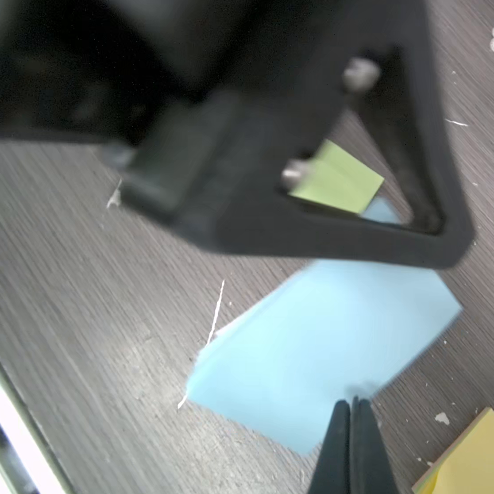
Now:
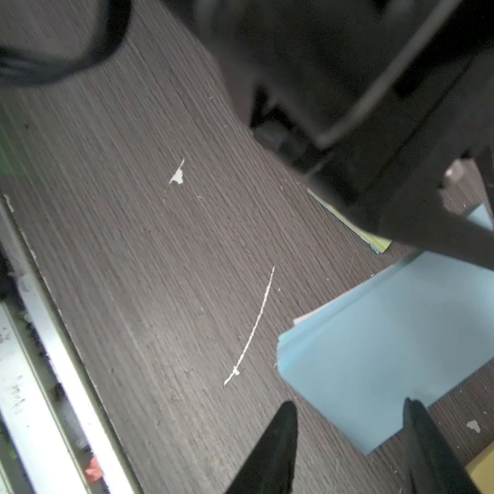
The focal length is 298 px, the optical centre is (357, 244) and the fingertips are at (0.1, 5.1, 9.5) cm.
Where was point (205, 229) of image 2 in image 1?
[148, 249]
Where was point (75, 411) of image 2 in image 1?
[19, 455]
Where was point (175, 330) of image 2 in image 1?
[122, 358]
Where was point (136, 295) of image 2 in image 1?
[78, 327]
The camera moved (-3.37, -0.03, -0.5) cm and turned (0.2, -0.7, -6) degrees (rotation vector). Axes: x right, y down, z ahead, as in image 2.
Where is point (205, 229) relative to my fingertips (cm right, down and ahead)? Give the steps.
Match in image 1: (148, 249)
Lens distortion: small
With the camera's turn undone = (148, 249) rotated by (-0.2, 0.7, 6) degrees = (154, 228)
Disparity in x = 154 - 205 = -51 px
Pixels from centre = 154 - 357 = -203 px
Depth = (focal length × move right - pixels from centre × move ahead) / disparity = (298 × (-3.37) - (-203) × (-0.5)) / (-51) = (-1004.26 - 101.5) / (-51) = -1105.76 / (-51) = 21.7 cm
Right of the camera = (x - centre x) × depth / focal length = (205 - 357) × 21.7 / 298 = -11.1 cm
Down from the camera = (y - centre y) × depth / focal length = (229 - 244) × 21.7 / 298 = -1.1 cm
Offset = (right, down, depth) - fingertips = (-11.1, -1.1, 21.7) - (0.1, 5.1, 9.5) = (-11.2, -6.2, 12.2) cm
Is that point where the fingertips would close? no
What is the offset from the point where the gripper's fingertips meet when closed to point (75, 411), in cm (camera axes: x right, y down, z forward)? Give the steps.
Match in image 1: (19, 455)
Lens distortion: small
With the camera's turn undone = (19, 455) rotated by (-0.2, 0.7, 6) degrees = (7, 418)
Disparity in x = 7 - 75 = -68 px
Pixels from centre = 7 - 357 = -350 px
Depth = (focal length × move right - pixels from centre × move ahead) / disparity = (298 × (-3.37) - (-350) × (-0.5)) / (-68) = (-1004.26 - 175) / (-68) = -1179.26 / (-68) = 17.3 cm
Right of the camera ≈ -16.3 cm
Down from the camera ≈ 9.0 cm
Offset = (right, down, depth) - fingertips = (-16.3, 9.0, 17.3) - (0.1, 5.1, 9.5) = (-16.4, 3.9, 7.8) cm
Is that point where the fingertips would close? no
